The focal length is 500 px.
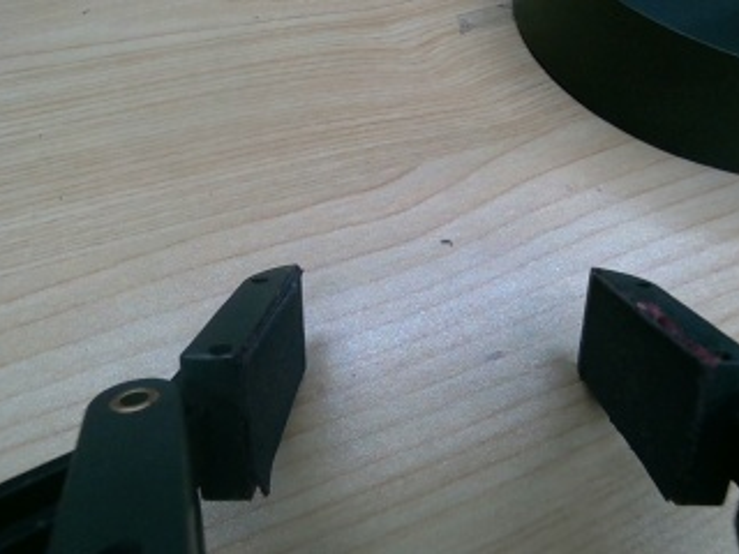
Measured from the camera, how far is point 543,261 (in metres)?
0.12

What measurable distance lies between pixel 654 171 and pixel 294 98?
0.339ft

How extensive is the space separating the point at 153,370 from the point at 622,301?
3.64 inches

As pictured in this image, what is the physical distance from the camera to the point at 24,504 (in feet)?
0.20

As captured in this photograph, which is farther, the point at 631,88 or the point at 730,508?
the point at 631,88

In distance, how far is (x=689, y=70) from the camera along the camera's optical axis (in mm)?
114

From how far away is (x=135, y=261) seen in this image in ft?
0.40

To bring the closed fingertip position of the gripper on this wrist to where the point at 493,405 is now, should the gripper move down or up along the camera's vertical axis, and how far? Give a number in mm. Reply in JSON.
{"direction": "down", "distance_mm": 19}

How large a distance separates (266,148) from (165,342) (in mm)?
59

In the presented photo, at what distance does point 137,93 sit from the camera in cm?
15.3

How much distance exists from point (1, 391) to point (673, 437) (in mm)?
125

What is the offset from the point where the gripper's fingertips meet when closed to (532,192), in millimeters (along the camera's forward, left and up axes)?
(15, -27, 29)

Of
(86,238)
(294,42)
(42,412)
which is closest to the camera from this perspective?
(42,412)

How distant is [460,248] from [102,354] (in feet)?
0.27

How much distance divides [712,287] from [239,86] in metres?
0.14

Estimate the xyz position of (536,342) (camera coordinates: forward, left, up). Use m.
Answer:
(0.107, -0.037, -0.014)

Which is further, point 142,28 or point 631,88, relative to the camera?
point 142,28

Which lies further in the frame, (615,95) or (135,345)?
(615,95)

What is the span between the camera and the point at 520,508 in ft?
0.30

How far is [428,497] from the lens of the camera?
0.09 m

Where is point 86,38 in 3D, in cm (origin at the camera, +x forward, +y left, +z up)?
(16.7, 9.2, 7.8)

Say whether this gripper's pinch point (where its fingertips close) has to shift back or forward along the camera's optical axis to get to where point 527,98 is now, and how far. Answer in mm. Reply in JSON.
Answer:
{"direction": "forward", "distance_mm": 33}

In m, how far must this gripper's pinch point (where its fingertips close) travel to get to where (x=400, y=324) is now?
0.009

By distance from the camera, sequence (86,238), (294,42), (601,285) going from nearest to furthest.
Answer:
(601,285) < (86,238) < (294,42)

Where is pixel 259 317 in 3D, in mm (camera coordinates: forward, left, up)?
(75, 16, -6)

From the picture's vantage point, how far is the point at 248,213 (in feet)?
0.42

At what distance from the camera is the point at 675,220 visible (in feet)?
0.40
